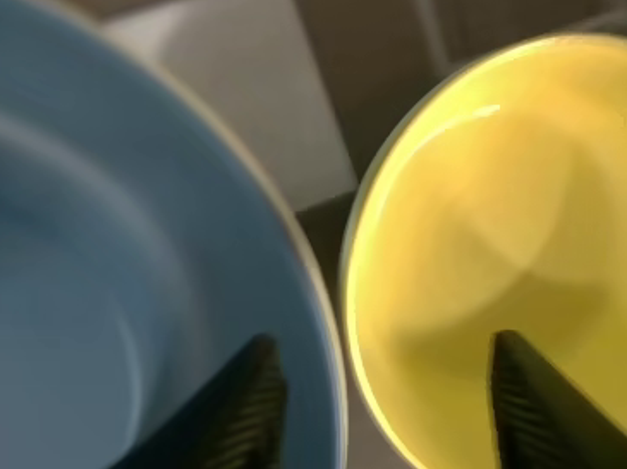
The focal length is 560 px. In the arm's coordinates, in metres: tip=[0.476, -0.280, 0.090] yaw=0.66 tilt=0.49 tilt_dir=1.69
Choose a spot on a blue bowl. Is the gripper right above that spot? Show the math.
Blue bowl: pixel (74, 251)
Going straight down, the gripper lands at: (316, 255)
Error right in the picture ≈ -0.065 m
Error up in the picture ≈ 0.009 m
Picture right, in the arm's axes = (cos(yaw), sin(yaw)) = (cos(0.66), sin(0.66)) = (0.790, 0.613)
Picture up, in the arm's axes = (-sin(yaw), cos(yaw)) = (-0.613, 0.790)
Move = error right × picture right + error up × picture up = -0.065 × (0.790, 0.613) + 0.009 × (-0.613, 0.790) = (-0.057, -0.033) m
Target = tip + move = (0.476, -0.280) + (-0.057, -0.033) = (0.419, -0.313) m
Distance to move = √((-0.057)² + (-0.033)²) = 0.066 m
Lined up (within 0.02 m)? 0.066 ≥ 0.02, so no
